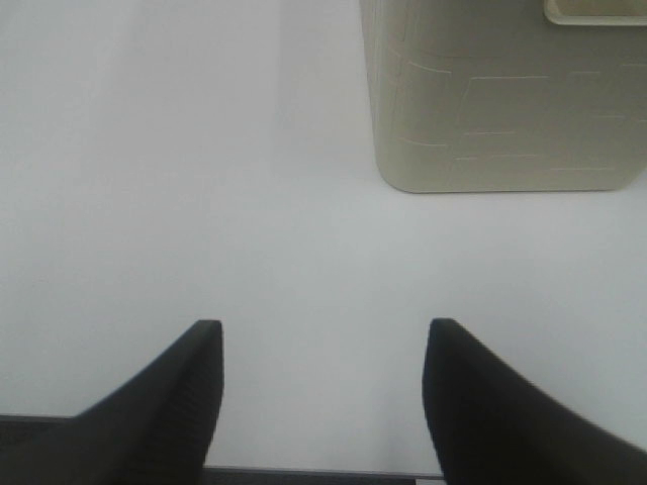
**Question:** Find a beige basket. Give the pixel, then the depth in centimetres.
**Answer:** (505, 101), 31.3 cm

